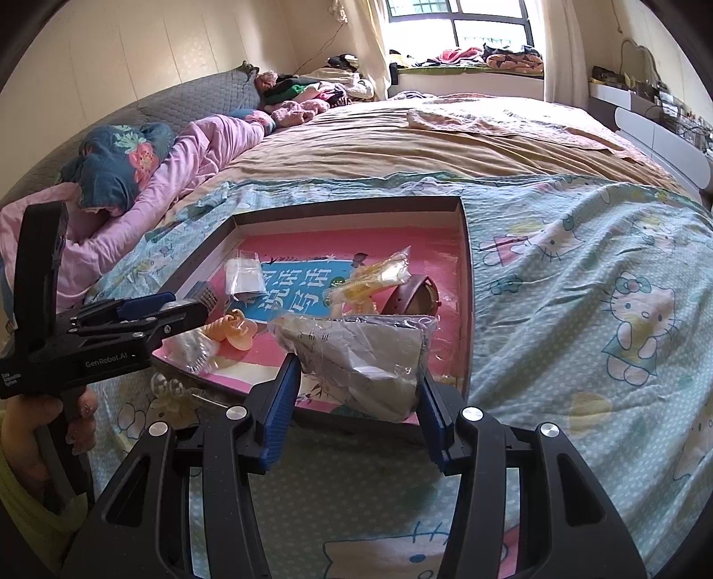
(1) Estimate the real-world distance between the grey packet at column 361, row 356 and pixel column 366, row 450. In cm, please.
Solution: Approx. 7.7 cm.
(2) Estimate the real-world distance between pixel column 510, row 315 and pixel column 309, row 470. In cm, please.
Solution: Approx. 17.5 cm.
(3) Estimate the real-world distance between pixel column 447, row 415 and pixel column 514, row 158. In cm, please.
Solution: Approx. 51.3 cm.
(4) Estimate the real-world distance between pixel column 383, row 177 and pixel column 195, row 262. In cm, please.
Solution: Approx. 30.7 cm.
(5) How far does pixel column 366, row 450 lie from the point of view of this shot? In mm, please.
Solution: Approx. 142 mm.
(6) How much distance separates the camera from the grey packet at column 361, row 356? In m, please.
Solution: Approx. 0.104 m.
